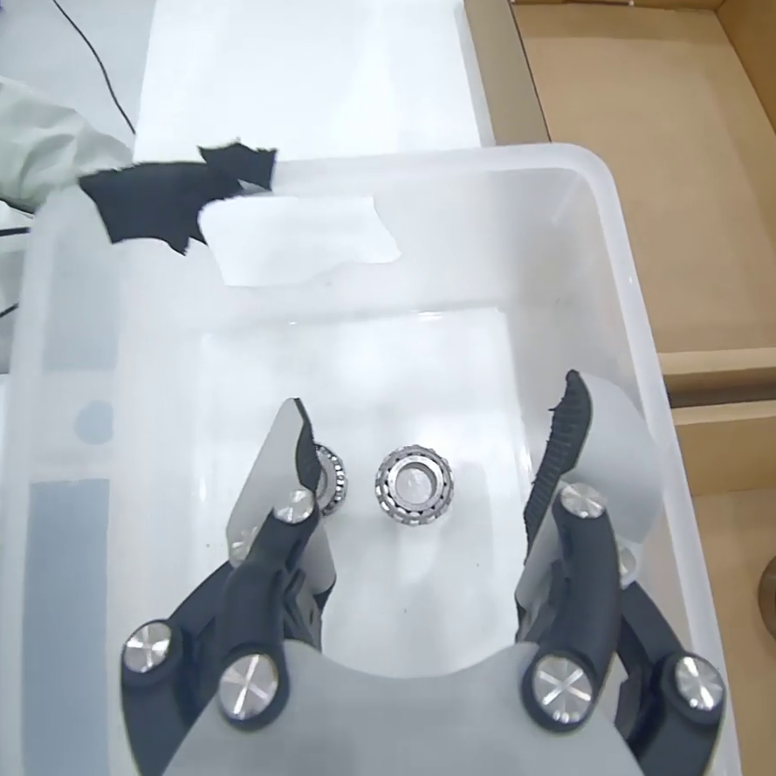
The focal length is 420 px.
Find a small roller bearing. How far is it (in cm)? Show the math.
Location: (412, 484)
Opposite edges: (406, 446), (422, 525)
Apparent span = √((422 − 406)² + (525 − 446)²) = 81 px
Real span ≈ 3.7 cm
Distance from the camera = focal length × real span ÷ apparent span = 420 × 3.7 ÷ 81 = 19.2 cm
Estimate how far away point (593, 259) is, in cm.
14.3
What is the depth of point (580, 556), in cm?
7.5
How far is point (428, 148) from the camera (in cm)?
25.9
